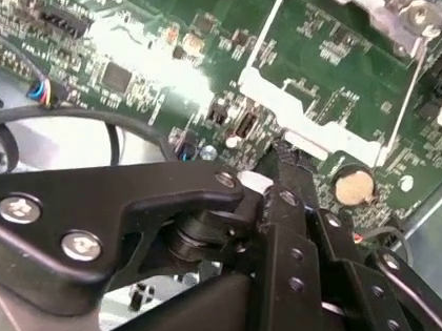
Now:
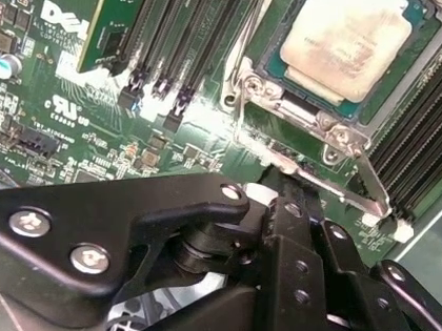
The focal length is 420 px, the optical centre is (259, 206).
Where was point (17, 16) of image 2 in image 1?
out of view
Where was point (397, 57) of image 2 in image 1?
out of view
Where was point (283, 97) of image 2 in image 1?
out of view
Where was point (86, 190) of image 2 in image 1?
on the gripper
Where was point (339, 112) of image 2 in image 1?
out of view
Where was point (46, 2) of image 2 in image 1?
out of view
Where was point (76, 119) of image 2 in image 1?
out of view
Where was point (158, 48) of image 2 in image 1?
out of view
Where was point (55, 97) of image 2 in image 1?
out of view
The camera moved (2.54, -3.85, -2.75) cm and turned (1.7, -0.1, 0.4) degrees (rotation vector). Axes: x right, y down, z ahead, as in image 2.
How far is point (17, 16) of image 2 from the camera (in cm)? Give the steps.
Match in image 1: out of view, so can't triangulate
Depth by eye ≈ 16.9 cm
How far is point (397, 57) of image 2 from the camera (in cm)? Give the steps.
Match in image 1: out of view, so can't triangulate
Depth by eye ≈ 17.7 cm
